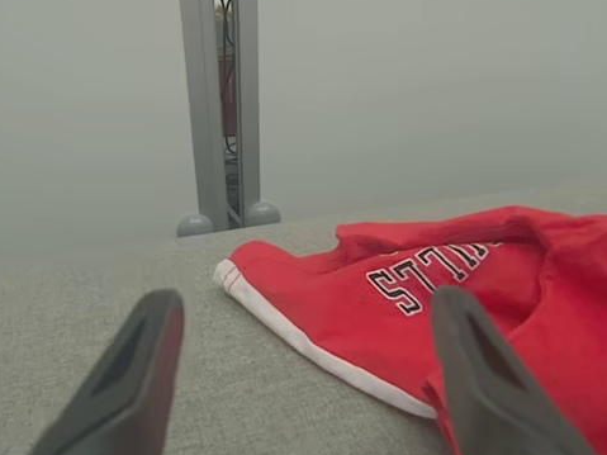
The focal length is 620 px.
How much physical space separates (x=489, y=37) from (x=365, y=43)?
14.5 centimetres

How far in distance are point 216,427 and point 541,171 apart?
2.197 feet

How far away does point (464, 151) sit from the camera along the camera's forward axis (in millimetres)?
748

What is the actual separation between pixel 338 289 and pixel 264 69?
1.368 feet

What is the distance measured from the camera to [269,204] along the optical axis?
714 millimetres

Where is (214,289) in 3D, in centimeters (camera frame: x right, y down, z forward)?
(-4.6, 3.2, 32.6)

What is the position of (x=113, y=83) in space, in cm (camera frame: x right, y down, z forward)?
(-17.8, -13.7, 59.4)

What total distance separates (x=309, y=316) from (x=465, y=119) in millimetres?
521

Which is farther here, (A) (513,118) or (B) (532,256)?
(A) (513,118)

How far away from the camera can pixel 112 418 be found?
0.075 metres

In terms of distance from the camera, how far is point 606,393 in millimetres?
203

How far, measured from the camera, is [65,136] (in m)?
0.602

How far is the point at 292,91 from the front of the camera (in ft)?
2.169

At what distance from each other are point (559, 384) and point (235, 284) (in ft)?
0.524

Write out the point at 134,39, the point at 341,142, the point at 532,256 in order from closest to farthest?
the point at 532,256 → the point at 134,39 → the point at 341,142

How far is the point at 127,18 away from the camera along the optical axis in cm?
57.4

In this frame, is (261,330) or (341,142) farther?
(341,142)

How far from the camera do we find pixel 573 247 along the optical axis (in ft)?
0.779

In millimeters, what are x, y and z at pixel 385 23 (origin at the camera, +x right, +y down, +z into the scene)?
(85, -213, 653)

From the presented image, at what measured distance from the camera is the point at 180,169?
0.652m

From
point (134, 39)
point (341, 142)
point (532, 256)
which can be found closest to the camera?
point (532, 256)

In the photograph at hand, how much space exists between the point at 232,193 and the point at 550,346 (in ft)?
1.676

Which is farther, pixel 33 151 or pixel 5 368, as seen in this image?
pixel 33 151
